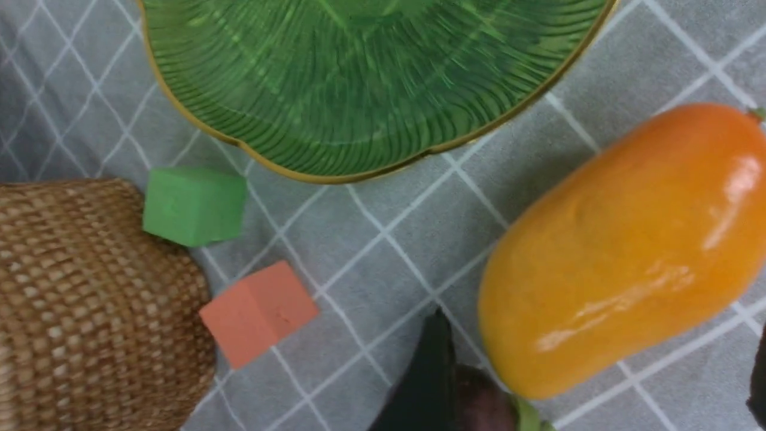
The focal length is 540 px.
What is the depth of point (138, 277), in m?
0.283
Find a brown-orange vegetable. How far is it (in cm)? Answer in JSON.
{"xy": [629, 256], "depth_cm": 17.1}
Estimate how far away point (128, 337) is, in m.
0.263
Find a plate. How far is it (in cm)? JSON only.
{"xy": [347, 85], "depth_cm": 26.2}
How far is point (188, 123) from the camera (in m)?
0.311
